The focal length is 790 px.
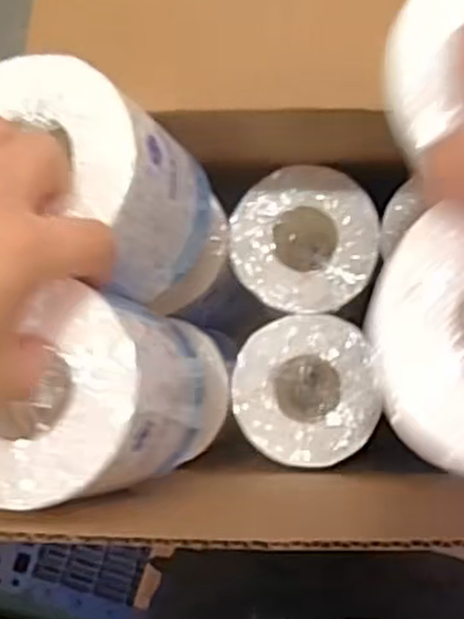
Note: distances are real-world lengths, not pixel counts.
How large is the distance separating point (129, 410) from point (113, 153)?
111mm

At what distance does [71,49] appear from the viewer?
0.468 metres

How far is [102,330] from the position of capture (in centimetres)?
33.2

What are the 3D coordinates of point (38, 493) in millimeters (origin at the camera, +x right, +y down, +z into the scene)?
(-78, 76, 335)

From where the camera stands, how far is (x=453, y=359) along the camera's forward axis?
254 mm

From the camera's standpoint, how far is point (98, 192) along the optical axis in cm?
34.8

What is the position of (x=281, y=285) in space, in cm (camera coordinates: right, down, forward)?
(3.4, -1.5, 51.6)

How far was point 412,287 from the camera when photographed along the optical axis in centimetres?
26.1

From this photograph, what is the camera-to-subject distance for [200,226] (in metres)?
0.433

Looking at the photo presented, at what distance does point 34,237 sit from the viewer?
0.300m

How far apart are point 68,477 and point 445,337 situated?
0.548ft

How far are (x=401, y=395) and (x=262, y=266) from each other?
0.272 meters

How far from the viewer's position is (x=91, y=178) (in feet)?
1.147

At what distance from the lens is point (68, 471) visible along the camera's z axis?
332mm

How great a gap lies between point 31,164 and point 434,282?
0.163 meters

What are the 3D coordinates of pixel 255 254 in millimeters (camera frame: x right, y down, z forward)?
(17, -36, 523)
